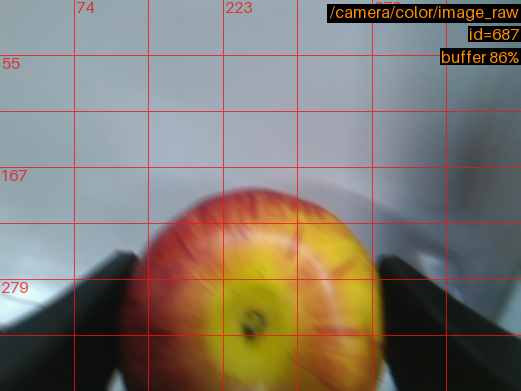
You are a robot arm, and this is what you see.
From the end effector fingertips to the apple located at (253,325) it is 2.7 cm.
